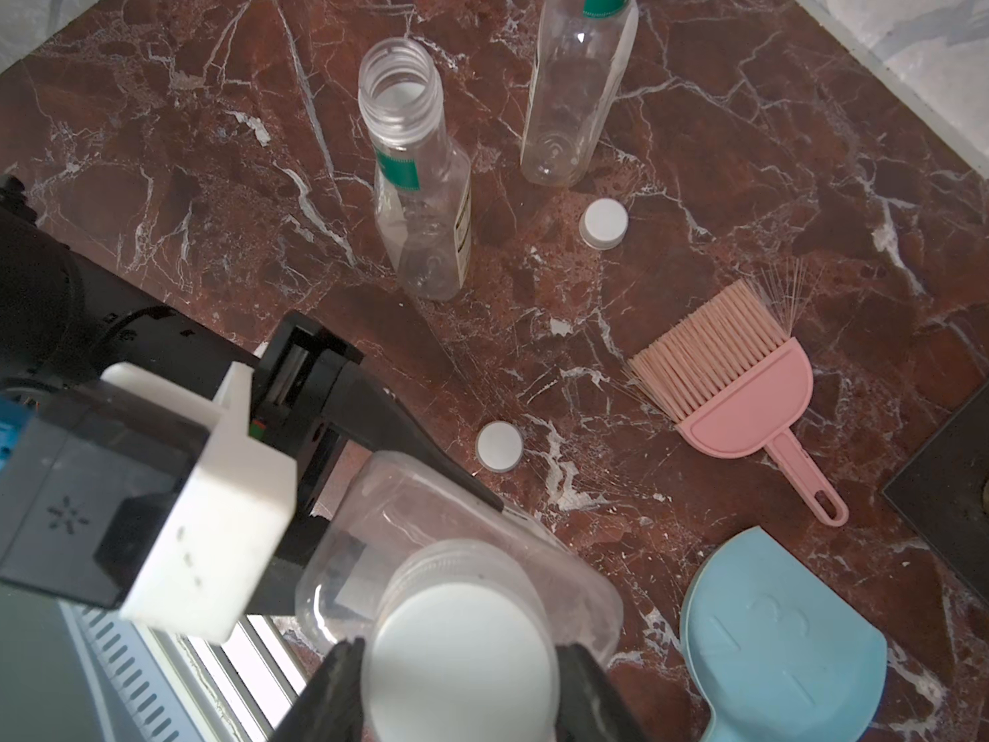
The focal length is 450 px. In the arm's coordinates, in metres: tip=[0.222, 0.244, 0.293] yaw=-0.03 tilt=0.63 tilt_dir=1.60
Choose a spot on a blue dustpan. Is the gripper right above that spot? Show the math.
Blue dustpan: pixel (785, 655)
Going straight down, the gripper lands at: (458, 661)
Error right in the picture ≈ 0.247 m
Error up in the picture ≈ -0.086 m
Picture right, in the arm's axes = (cos(yaw), sin(yaw)) = (cos(-0.03), sin(-0.03)) = (1.000, -0.030)
Picture up, in the arm's axes = (-sin(yaw), cos(yaw)) = (0.030, 1.000)
Move = error right * picture right + error up * picture up = 0.247 * (1.000, -0.030) + (-0.086) * (0.030, 1.000) = (0.244, -0.093) m
New position = tip + move = (0.222, 0.244) + (0.244, -0.093) = (0.466, 0.151) m
Distance to move = sqrt(0.244^2 + (-0.093)^2) = 0.261 m
Lined up (within 0.02 m)? 0.261 >= 0.02, so no
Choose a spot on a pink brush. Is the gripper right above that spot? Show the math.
Pink brush: pixel (727, 373)
Going straight down, the gripper lands at: (458, 661)
Error right in the picture ≈ 0.213 m
Error up in the picture ≈ 0.123 m
Picture right, in the arm's axes = (cos(yaw), sin(yaw)) = (cos(-0.03), sin(-0.03)) = (1.000, -0.030)
Picture up, in the arm's axes = (-sin(yaw), cos(yaw)) = (0.030, 1.000)
Move = error right * picture right + error up * picture up = 0.213 * (1.000, -0.030) + 0.123 * (0.030, 1.000) = (0.217, 0.117) m
New position = tip + move = (0.222, 0.244) + (0.217, 0.117) = (0.439, 0.361) m
Distance to move = sqrt(0.217^2 + 0.117^2) = 0.247 m
Lined up (within 0.02 m)? 0.247 >= 0.02, so no
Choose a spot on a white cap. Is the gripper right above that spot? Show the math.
White cap: pixel (606, 213)
Going straight down, the gripper lands at: (458, 661)
Error right in the picture ≈ 0.117 m
Error up in the picture ≈ 0.257 m
Picture right, in the arm's axes = (cos(yaw), sin(yaw)) = (cos(-0.03), sin(-0.03)) = (1.000, -0.030)
Picture up, in the arm's axes = (-sin(yaw), cos(yaw)) = (0.030, 1.000)
Move = error right * picture right + error up * picture up = 0.117 * (1.000, -0.030) + 0.257 * (0.030, 1.000) = (0.125, 0.253) m
New position = tip + move = (0.222, 0.244) + (0.125, 0.253) = (0.347, 0.497) m
Distance to move = sqrt(0.125^2 + 0.253^2) = 0.282 m
Lined up (within 0.02 m)? 0.282 >= 0.02, so no
